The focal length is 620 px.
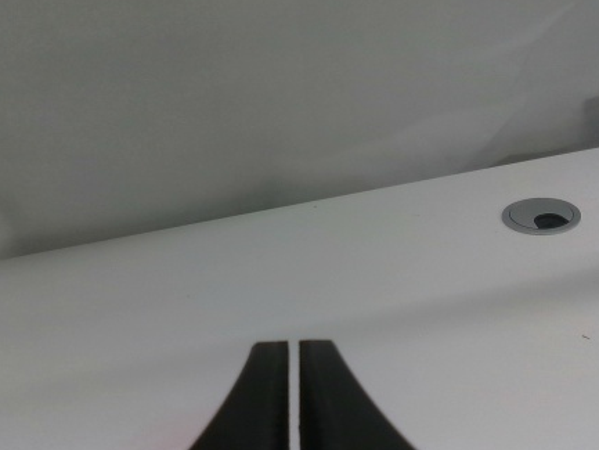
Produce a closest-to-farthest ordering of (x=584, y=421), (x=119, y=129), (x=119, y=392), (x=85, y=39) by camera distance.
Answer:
(x=584, y=421), (x=119, y=392), (x=85, y=39), (x=119, y=129)

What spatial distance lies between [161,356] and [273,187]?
23.4 centimetres

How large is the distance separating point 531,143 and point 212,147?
12.40 inches

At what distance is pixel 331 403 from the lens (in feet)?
0.299

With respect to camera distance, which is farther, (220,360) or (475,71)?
(475,71)

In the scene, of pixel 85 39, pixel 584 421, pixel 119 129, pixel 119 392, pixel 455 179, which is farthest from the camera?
pixel 455 179

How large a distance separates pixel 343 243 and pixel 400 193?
9.7 cm

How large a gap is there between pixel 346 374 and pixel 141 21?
47.9 cm

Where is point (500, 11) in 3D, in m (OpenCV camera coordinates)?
(0.177, -0.189, 0.566)

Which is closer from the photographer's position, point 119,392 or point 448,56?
point 119,392

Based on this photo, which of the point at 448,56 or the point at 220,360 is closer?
the point at 220,360

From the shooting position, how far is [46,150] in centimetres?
55.6

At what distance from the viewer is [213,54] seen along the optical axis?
540mm

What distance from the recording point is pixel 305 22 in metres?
0.539

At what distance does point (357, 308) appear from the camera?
439mm

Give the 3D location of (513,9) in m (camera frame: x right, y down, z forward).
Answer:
(0.189, -0.191, 0.567)

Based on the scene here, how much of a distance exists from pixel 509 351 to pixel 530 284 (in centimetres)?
7.1

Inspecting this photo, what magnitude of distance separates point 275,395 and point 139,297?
42.4cm

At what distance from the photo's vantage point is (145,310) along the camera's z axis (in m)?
0.478

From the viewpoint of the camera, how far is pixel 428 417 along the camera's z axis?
0.345 metres

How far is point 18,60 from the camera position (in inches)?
20.31

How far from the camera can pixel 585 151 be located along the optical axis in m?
0.603

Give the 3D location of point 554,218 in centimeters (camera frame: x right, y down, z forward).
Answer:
(20.0, -0.5, 50.5)
